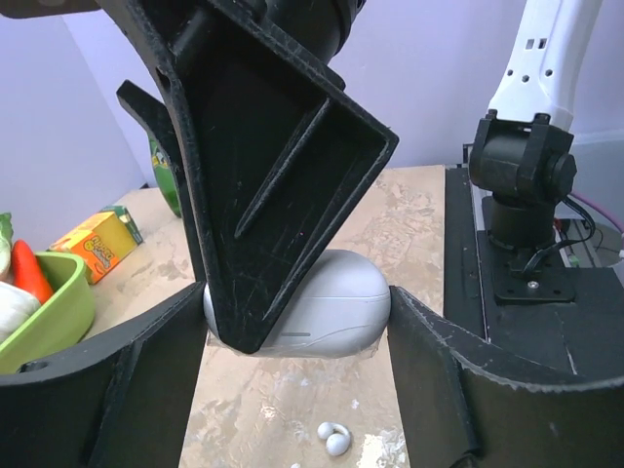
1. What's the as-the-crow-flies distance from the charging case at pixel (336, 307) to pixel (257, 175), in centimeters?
5.1 cm
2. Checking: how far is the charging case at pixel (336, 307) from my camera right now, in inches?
5.0 in
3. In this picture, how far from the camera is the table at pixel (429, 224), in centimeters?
51.7 cm
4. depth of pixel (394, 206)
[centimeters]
57.5 cm
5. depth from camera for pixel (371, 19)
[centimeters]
59.5 cm
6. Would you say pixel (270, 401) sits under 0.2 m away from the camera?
nope
